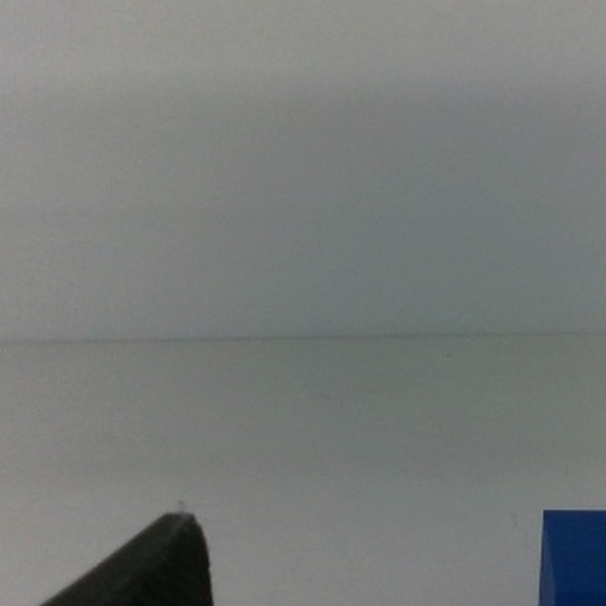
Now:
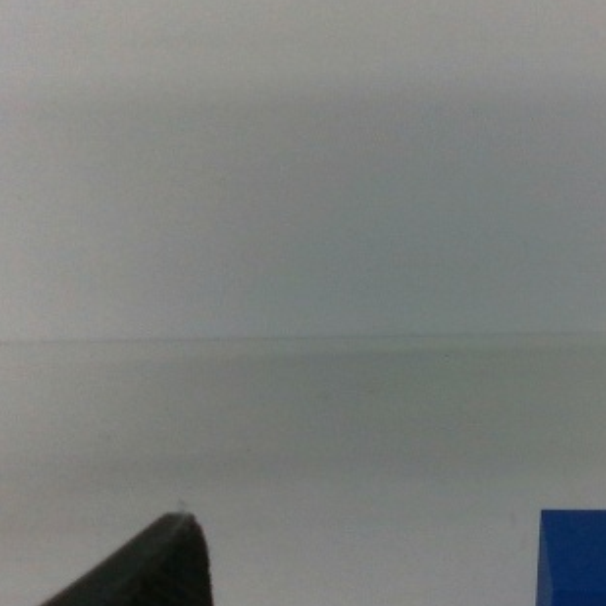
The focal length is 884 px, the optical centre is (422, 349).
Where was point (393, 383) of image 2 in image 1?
[393, 383]
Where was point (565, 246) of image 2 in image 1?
[566, 245]
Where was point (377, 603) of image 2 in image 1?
[378, 603]
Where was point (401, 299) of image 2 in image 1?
[401, 298]
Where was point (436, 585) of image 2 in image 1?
[437, 585]
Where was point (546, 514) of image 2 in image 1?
[548, 515]
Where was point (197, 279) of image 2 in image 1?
[196, 278]
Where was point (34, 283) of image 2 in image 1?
[33, 282]
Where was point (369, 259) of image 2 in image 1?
[369, 259]
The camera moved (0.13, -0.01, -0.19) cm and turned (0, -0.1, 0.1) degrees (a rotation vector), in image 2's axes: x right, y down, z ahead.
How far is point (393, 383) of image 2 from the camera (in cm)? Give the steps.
Match in image 1: (393, 383)
Lens distortion: small
Without the rotation = (393, 383) rotated by (0, 0.1, -0.1) degrees = (395, 383)
Shift in x = 395 - 393 = 2 px, too small to triangulate
Depth ≈ 59.8 cm
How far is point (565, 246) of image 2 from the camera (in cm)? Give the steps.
Match in image 1: (566, 245)
Lens distortion: small
Without the rotation = (566, 245) rotated by (0, 0.1, -0.1) degrees = (567, 245)
Shift in x = 567 - 565 = 2 px, too small to triangulate
Depth ≈ 64.6 cm
